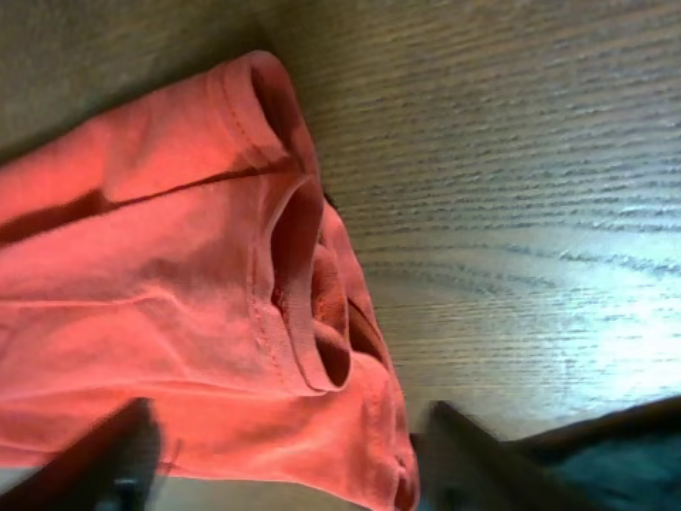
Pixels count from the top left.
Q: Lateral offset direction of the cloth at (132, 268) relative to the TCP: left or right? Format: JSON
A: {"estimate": "left"}
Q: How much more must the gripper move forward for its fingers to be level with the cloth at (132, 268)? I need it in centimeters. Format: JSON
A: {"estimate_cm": 7.2}
